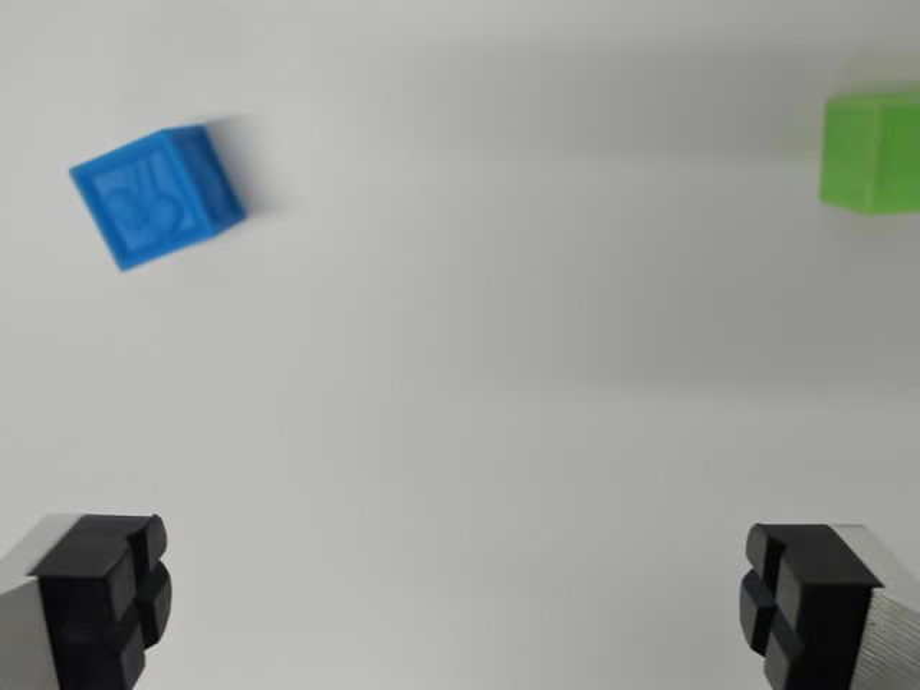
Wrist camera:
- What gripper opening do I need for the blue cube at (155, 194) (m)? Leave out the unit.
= 0.071
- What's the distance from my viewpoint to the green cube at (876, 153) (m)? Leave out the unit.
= 0.344
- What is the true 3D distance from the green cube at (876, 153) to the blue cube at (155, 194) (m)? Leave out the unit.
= 0.345
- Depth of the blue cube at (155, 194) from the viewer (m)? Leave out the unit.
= 0.359
